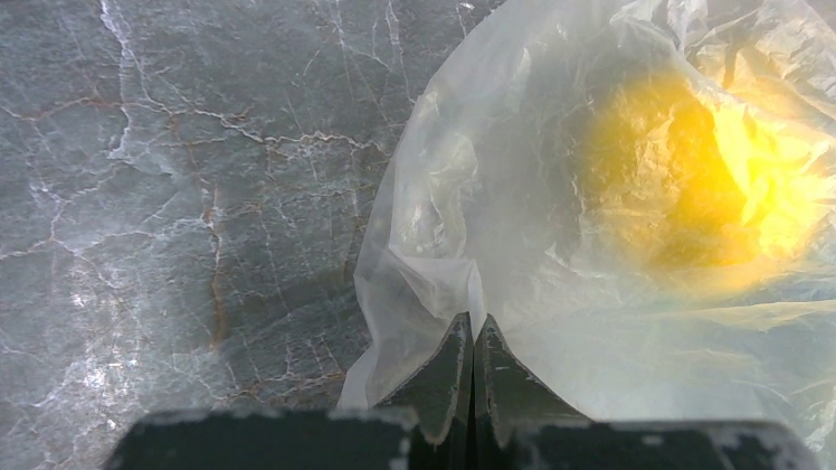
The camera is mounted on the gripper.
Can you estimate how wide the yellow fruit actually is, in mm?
71 millimetres.
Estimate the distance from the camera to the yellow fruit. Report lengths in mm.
177 millimetres.
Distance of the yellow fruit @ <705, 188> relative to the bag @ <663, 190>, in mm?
18 millimetres.
